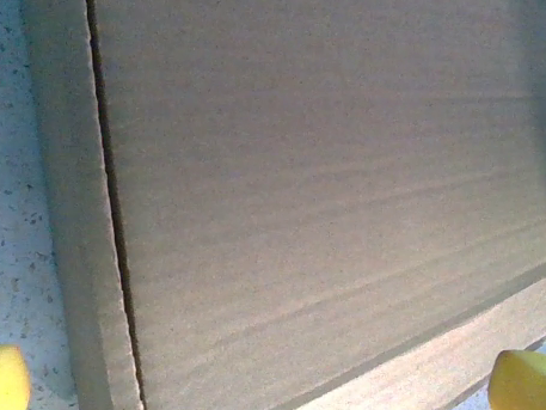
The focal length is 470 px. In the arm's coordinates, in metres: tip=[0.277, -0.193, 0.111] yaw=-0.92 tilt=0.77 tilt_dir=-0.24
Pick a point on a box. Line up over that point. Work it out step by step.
Box: pixel (299, 134)
Going straight down, the gripper lands at: (158, 323)
Error right in the image ~ 0.050 m
Error up in the image ~ 0.056 m
Image right, in the arm's axes = (cos(yaw), sin(yaw)) = (cos(-0.92), sin(-0.92)) = (0.606, -0.796)
Image up, in the arm's axes = (-sin(yaw), cos(yaw)) = (0.796, 0.606)
Move = error right * image right + error up * image up = 0.050 * (0.606, -0.796) + 0.056 * (0.796, 0.606) = (0.075, -0.006) m
Target = tip + move = (0.277, -0.193) + (0.075, -0.006) = (0.352, -0.199) m
Distance to move = sqrt(0.075**2 + (-0.006)**2) = 0.075 m
Lined up already (within 0.02 m)? 0.075 >= 0.02, so no
